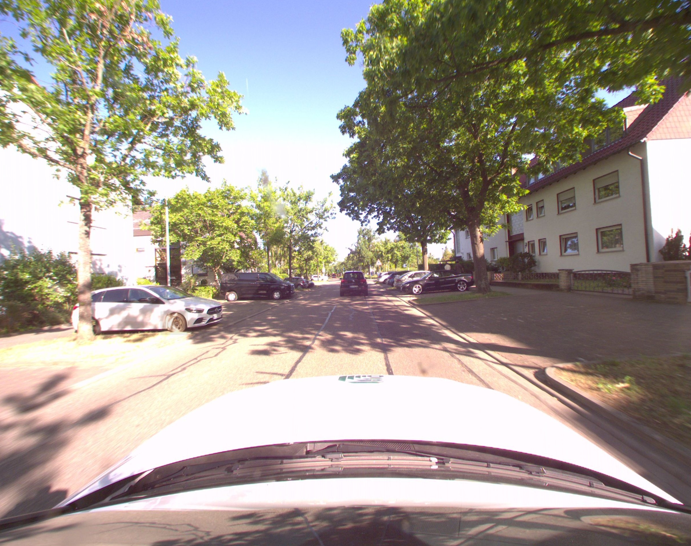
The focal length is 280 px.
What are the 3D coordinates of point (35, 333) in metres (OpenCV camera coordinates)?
(-10.39, 1.99, 9.84)

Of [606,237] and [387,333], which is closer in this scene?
[387,333]

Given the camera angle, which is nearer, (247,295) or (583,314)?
(583,314)

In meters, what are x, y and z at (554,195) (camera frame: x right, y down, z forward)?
(14.42, -5.30, 18.57)

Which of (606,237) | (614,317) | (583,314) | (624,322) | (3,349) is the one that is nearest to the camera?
(624,322)

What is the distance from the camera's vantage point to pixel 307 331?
7605 millimetres

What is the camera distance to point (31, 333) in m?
9.77

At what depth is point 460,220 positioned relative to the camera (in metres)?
13.8

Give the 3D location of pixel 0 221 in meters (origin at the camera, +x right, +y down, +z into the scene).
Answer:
(-13.67, -2.01, 11.63)

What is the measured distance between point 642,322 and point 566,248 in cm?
1523

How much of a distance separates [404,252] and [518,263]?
31.8 metres

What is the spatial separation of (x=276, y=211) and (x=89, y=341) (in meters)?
17.4

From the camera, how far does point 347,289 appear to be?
688 inches

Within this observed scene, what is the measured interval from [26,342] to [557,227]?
85.7 ft

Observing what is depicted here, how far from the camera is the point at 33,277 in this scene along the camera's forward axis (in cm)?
1102

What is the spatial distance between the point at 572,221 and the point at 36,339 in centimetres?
2555

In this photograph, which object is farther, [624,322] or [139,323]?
[139,323]

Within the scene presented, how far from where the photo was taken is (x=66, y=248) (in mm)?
14127

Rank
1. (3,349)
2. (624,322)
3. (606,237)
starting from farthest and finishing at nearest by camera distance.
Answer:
(606,237)
(3,349)
(624,322)

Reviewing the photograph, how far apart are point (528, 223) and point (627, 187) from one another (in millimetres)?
8150

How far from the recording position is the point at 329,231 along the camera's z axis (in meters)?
31.7

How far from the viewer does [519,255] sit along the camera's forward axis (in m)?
21.0

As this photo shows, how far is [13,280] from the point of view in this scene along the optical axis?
10801 millimetres
